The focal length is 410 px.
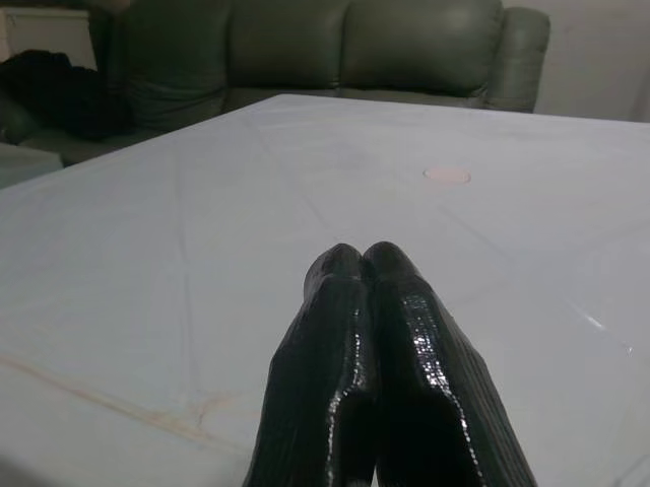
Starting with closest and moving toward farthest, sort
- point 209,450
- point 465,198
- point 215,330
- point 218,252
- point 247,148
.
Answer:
1. point 209,450
2. point 215,330
3. point 218,252
4. point 465,198
5. point 247,148

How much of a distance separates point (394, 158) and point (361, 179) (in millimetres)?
79

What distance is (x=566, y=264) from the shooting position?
26.6cm

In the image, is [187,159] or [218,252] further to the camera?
[187,159]

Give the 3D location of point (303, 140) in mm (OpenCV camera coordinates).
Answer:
(-26, -130, 526)

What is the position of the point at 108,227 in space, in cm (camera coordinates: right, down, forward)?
(-16.0, -1.0, 30.2)

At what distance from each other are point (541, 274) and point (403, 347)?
0.229m

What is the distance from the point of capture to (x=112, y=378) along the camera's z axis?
0.178 meters

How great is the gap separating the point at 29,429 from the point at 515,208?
0.349 meters

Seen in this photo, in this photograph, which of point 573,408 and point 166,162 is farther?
point 166,162

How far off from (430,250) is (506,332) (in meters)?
0.087

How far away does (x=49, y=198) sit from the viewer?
34.4 cm

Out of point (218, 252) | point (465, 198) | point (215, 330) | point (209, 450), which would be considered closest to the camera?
point (209, 450)

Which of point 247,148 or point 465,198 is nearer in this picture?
point 465,198

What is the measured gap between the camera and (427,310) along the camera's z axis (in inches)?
2.64

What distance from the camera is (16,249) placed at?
0.889 ft

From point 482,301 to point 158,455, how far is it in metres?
0.176

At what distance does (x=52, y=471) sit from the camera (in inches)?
5.67

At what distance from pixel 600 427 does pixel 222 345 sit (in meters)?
0.163

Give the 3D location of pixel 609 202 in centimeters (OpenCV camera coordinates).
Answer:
(25.7, -3.5, 36.1)

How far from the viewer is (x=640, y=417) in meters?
0.161

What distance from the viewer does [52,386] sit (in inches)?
6.85

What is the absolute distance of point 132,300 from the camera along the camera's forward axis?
22.6 cm
